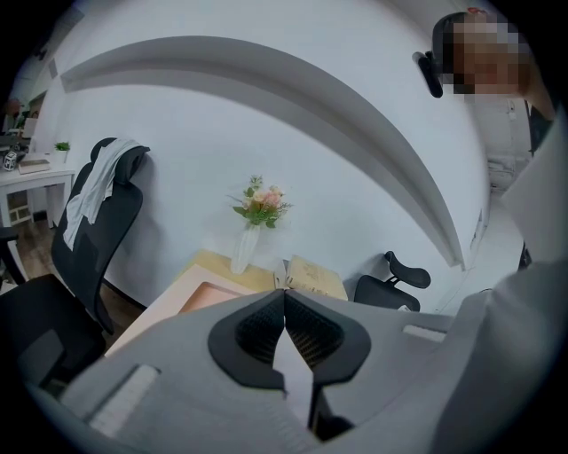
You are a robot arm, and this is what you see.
Estimate depth: pixel <338, 143>. Roughly is fine. Answer in a sentence.

In camera coordinates, pixel <338, 143> has a depth of 49 cm.

More than 200 cm between the camera and pixel <400, 284>? Reply YES or NO.

NO

From the camera, how far is pixel <321, 246>? Roughly is fine. Answer in a sentence.

From the viewpoint of this photo, pixel <321, 246> is 62 cm away.

what depth is pixel <189, 293> at
Roughly is fine. Answer in a sentence.

Judging by eye, pixel <189, 293> is 26 cm from the camera.

Distance of pixel <399, 304> from the lens? Roughly is fine. Answer in a sentence.

From where the picture was taken, pixel <399, 304> is about 62 cm away.

